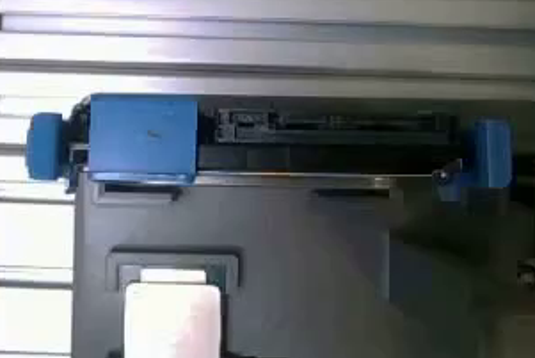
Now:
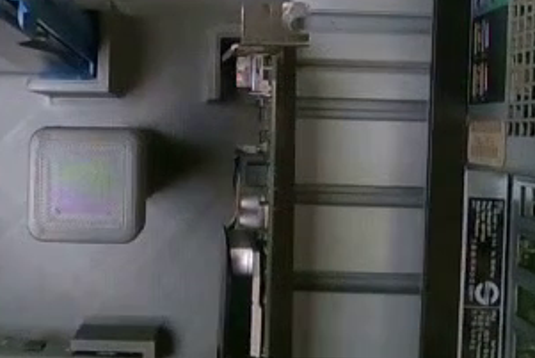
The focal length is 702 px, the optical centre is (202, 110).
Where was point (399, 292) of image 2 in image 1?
out of view
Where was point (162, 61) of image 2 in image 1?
hidden
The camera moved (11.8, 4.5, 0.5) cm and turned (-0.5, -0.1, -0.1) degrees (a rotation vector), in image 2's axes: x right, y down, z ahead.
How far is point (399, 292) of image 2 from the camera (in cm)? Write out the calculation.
In image 1: out of view, so can't triangulate
Estimated depth ~ 31.8 cm
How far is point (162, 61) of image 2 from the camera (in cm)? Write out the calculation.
In image 1: hidden, so can't triangulate
Estimated depth ~ 31.9 cm
